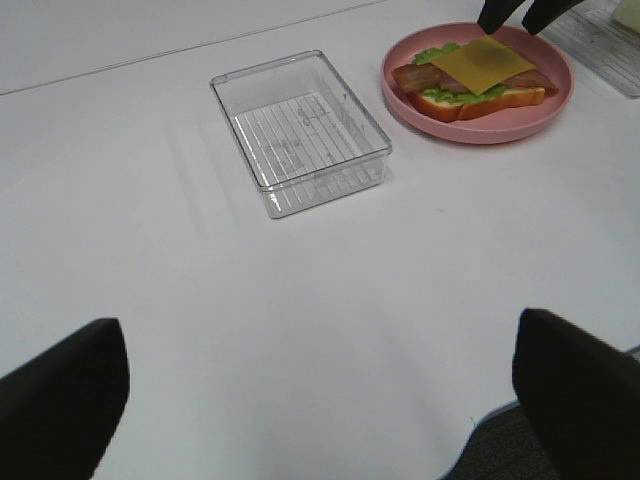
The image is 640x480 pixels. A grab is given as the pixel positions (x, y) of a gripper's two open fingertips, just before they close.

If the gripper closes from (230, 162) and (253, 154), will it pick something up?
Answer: Yes

